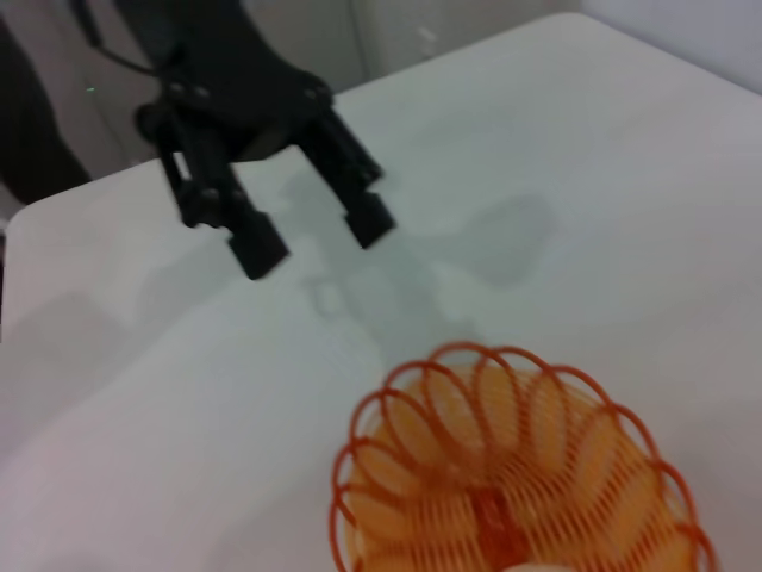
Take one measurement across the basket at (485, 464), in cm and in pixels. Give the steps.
Actual size ≈ 13.3 cm
Edges: (337, 457), (660, 457)
Size in the image = 660 − 337 = 323 px
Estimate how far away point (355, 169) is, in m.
0.310
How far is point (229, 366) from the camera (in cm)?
45.5
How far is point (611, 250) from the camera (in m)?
0.477
